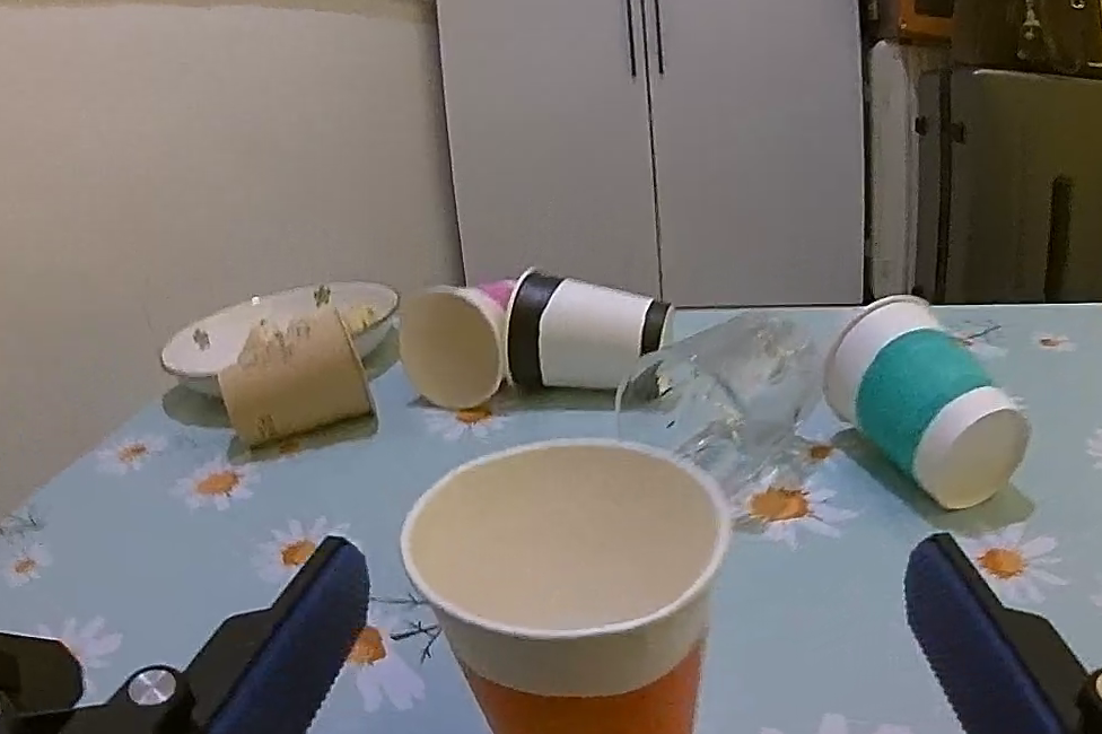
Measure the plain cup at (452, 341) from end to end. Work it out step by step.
Actual size ≈ 7.5 cm
Opposite edges: (452, 287), (452, 408)
Apparent size = 408 − 287 = 121 px
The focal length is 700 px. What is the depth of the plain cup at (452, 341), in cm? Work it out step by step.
Depth = focal length × actual size / apparent size = 700 × 7.5 / 121 = 43.4 cm
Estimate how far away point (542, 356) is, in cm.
40.7
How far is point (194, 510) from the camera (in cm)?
31.9
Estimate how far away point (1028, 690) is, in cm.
6.8
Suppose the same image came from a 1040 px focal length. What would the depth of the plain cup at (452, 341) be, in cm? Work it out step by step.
Depth = focal length × actual size / apparent size = 1040 × 7.5 / 121 = 64.5 cm
